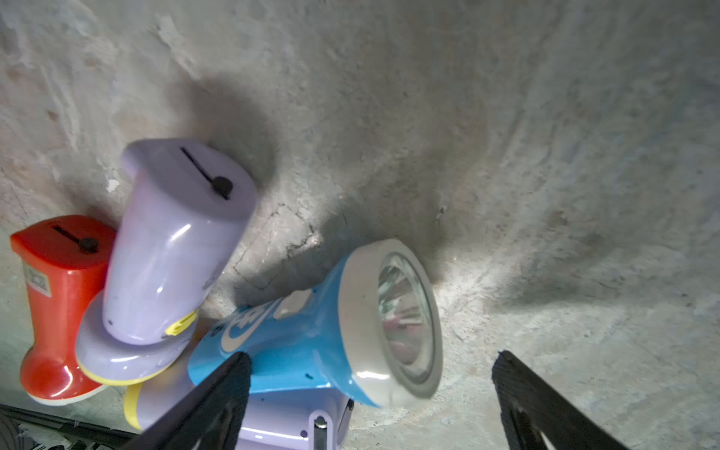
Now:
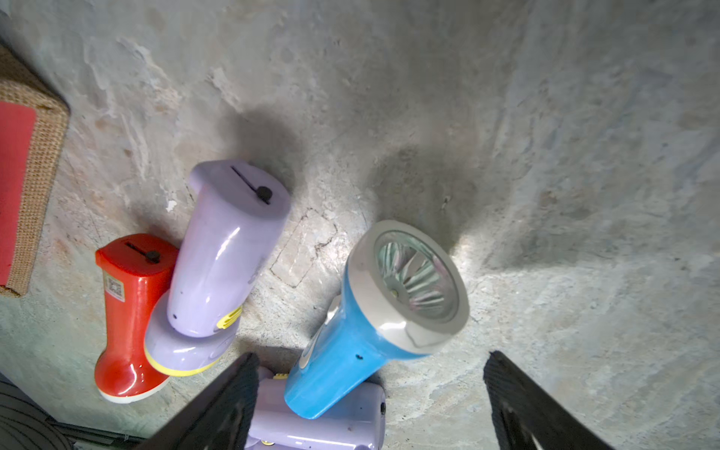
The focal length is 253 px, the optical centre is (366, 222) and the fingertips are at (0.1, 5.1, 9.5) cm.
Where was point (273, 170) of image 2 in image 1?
[237, 155]
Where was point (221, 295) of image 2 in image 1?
[167, 301]
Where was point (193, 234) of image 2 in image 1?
[127, 231]
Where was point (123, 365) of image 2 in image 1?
[54, 366]
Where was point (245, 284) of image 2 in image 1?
[198, 290]
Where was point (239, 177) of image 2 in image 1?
[190, 162]
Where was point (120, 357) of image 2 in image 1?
[49, 358]
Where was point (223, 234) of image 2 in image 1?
[165, 235]
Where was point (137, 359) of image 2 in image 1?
[71, 360]
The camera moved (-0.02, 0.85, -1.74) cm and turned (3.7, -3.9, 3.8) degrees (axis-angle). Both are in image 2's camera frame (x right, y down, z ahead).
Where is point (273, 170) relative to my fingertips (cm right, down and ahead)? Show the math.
Match in image 1: (237, 155)
Lens distortion: small
With the camera's turn undone = (237, 155) rotated by (-3.7, 3.9, -3.8) degrees = (256, 182)
Shift in x = 256 - 273 = -17 px
Pixels from centre = 256 - 366 = -110 px
Depth = (focal length * move right - pixels from centre * move ahead) / shift = (253 * (-0.02) - (-110) * (-1.74)) / (-17) = (-5.06 - 191.4) / (-17) = -196.46 / (-17) = 11.6 cm
Right of the camera: about -4.2 cm
Down from the camera: about -2.2 cm
From the fingertips = (right, down, depth) - fingertips = (-4.2, -2.2, 11.6) - (0.1, 5.1, 9.5) = (-4.3, -7.3, 2.1) cm
Between the fingers? no
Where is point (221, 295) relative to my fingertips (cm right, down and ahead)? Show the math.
Match in image 1: (167, 301)
Lens distortion: small
With the camera's turn undone = (167, 301) rotated by (-3.7, 3.9, -3.8) degrees = (195, 327)
Shift in y = 327 - 295 = 32 px
Pixels from centre = 327 - 222 = 105 px
Depth = (focal length * move down - pixels from centre * move ahead) / shift = (253 * 0.85 - 105 * (-1.74)) / 32 = (215.05 - (-182.7)) / 32 = 397.75 / 32 = 12.4 cm
Right of the camera: about -7.1 cm
Down from the camera: about 3.3 cm
From the fingertips = (right, down, depth) - fingertips = (-7.1, 3.3, 12.4) - (0.1, 5.1, 9.5) = (-7.2, -1.8, 2.9) cm
Between the fingers? no
